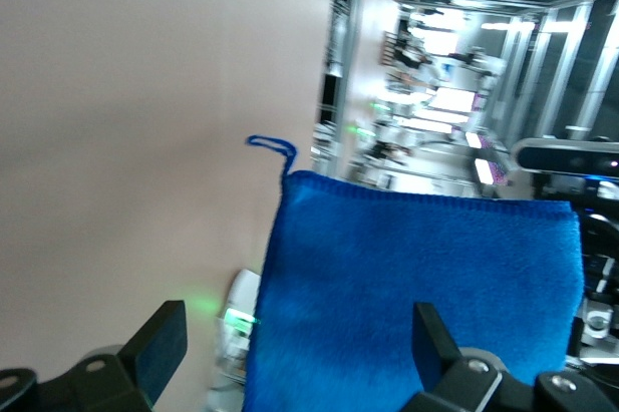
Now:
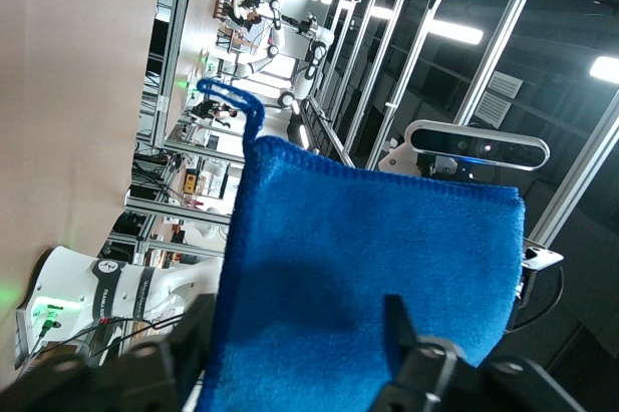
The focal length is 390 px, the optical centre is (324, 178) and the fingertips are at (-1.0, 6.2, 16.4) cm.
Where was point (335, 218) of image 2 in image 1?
[360, 232]
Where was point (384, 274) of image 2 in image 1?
[405, 281]
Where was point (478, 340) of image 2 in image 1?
[522, 357]
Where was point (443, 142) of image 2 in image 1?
[554, 160]
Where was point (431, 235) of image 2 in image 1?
[457, 248]
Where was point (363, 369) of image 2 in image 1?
[379, 361]
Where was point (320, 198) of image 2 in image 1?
[347, 217]
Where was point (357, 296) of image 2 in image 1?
[377, 299]
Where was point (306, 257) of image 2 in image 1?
[333, 263]
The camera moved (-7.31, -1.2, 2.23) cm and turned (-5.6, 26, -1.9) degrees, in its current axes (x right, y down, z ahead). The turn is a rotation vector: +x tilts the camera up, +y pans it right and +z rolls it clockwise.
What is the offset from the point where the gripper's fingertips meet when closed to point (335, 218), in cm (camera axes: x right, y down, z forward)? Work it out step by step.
In image 1: (360, 232)
Lens distortion: small
Without the rotation = (360, 232) rotated by (5.6, -26, 1.9) degrees = (175, 193)
Shift in x = 175 − 335 = -160 px
Pixels from centre = 175 − 324 = -149 px
Depth = (focal length × move right − pixels from centre × move ahead) ÷ shift = (390 × (-7.31) − (-149) × 2.23) ÷ (-160) = (-2850.9 − (-332.27)) ÷ (-160) = -2518.63 ÷ (-160) = 15.7 cm
Right of the camera = (x − centre x) × depth ÷ focal length = (335 − 324) × 15.7 ÷ 390 = 0.4 cm
Down from the camera = (y − centre y) × depth ÷ focal length = (218 − 178) × 15.7 ÷ 390 = 1.6 cm
Offset = (right, down, depth) − fingertips = (0.4, 1.6, 15.7) − (-1.0, 6.2, 16.4) = (1.4, -4.6, -0.7) cm
Between the fingers? no
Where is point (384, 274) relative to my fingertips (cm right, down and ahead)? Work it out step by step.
In image 1: (405, 281)
Lens distortion: small
Without the rotation = (405, 281) rotated by (5.6, -26, 1.9) degrees = (222, 241)
Shift in x = 222 − 384 = -162 px
Pixels from centre = 222 − 324 = -102 px
Depth = (focal length × move right − pixels from centre × move ahead) ÷ shift = (390 × (-7.31) − (-102) × 2.23) ÷ (-162) = (-2850.9 − (-227.46)) ÷ (-162) = -2623.44 ÷ (-162) = 16.2 cm
Right of the camera = (x − centre x) × depth ÷ focal length = (384 − 324) × 16.2 ÷ 390 = 2.5 cm
Down from the camera = (y − centre y) × depth ÷ focal length = (274 − 178) × 16.2 ÷ 390 = 4.0 cm
Offset = (right, down, depth) − fingertips = (2.5, 4.0, 16.2) − (-1.0, 6.2, 16.4) = (3.5, -2.2, -0.2) cm
Between the fingers? no
